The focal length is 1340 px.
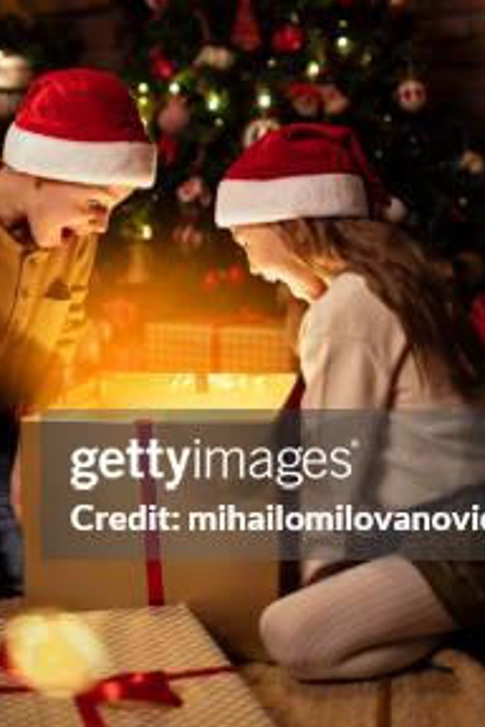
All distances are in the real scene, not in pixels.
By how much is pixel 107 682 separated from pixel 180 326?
252cm

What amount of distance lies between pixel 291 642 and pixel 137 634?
0.72 feet

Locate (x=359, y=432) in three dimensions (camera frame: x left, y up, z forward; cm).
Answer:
(-16, -10, 192)

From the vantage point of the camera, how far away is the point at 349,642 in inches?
72.9

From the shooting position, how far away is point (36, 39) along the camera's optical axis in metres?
5.09

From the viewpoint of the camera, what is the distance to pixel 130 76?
14.7 feet

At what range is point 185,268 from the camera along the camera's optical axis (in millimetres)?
4316

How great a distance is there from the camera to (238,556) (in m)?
1.91

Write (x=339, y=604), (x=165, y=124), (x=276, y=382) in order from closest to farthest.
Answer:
(x=339, y=604) < (x=276, y=382) < (x=165, y=124)

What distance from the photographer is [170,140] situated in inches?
163

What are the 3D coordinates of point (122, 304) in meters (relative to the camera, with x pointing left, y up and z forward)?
(0.38, 0.19, 4.20)

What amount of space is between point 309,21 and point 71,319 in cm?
222

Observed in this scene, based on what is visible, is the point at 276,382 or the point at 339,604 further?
the point at 276,382

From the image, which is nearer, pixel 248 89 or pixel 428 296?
pixel 428 296

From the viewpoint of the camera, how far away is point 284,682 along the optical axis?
1.89 meters

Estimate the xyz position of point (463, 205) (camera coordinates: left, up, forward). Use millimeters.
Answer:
(-707, 507, 4328)

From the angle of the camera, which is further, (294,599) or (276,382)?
(276,382)

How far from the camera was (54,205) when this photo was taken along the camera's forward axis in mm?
2031

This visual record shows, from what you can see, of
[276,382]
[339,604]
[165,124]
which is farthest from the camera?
[165,124]

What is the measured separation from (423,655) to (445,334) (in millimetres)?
444

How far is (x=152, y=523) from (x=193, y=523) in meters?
0.06

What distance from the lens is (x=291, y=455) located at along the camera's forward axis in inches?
74.9

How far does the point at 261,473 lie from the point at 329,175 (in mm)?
471
